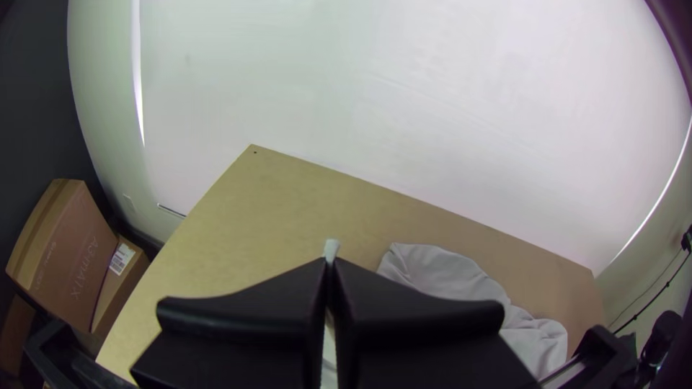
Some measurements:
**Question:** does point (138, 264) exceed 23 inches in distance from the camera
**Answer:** yes

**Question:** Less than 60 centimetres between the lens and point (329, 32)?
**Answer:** yes

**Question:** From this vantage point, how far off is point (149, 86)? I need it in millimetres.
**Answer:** 478 millimetres

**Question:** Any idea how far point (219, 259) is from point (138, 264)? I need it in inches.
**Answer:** 36.0 inches

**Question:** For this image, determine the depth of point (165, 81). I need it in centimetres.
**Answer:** 46.4 centimetres

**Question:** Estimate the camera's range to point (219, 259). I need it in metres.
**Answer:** 0.319 metres

